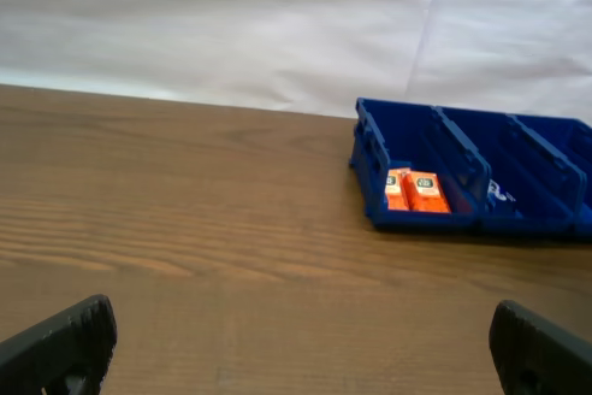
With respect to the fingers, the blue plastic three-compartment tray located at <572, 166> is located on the right.
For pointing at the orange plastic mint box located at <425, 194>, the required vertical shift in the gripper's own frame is down.
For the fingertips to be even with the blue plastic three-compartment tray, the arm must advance 293 millimetres.
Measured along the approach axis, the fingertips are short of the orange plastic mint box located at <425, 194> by 288 millimetres.
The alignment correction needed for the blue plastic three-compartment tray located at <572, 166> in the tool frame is 255 millimetres right and 85 millimetres down.
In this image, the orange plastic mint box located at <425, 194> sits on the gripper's right.
